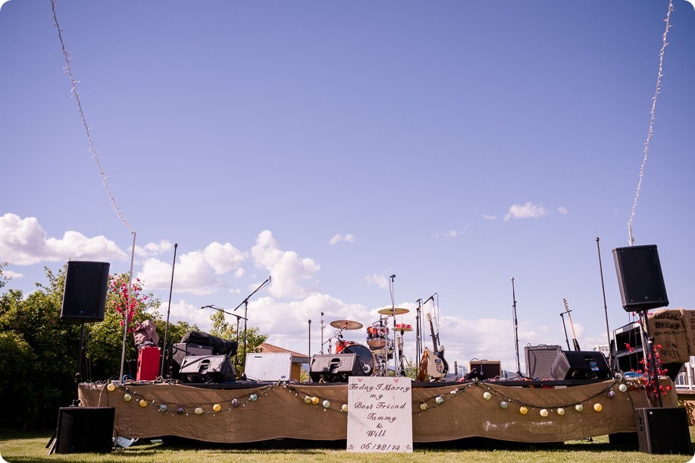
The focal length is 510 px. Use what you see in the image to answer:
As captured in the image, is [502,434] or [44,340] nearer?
[502,434]

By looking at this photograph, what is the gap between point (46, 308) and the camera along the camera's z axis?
1231 cm

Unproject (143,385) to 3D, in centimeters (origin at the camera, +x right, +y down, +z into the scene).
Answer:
(-236, 179, 591)

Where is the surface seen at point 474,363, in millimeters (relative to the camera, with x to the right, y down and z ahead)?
(2632, 2735, 10609)

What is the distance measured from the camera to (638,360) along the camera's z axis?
8.14 metres

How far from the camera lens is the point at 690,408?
30.5 ft

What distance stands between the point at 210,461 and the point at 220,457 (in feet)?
1.24

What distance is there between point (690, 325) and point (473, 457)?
19.1ft

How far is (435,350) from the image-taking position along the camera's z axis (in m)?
10.5

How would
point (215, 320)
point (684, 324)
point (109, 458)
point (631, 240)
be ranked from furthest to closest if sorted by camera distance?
point (215, 320) → point (684, 324) → point (631, 240) → point (109, 458)

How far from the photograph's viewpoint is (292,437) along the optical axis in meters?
5.82

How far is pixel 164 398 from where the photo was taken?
5.91m

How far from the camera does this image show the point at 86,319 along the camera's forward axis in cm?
593

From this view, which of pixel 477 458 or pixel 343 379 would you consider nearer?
pixel 477 458

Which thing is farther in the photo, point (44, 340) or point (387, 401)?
point (44, 340)

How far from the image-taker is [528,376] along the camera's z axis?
796 cm

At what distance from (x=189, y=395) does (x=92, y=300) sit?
1.60 m

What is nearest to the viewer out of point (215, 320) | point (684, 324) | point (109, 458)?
point (109, 458)

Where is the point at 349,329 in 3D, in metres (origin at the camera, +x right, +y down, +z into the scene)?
(0.04, 2.30, 12.06)

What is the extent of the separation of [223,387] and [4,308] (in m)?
9.10

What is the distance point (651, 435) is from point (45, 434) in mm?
10316

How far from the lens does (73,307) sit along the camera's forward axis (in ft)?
19.4

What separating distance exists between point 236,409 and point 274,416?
1.45 feet
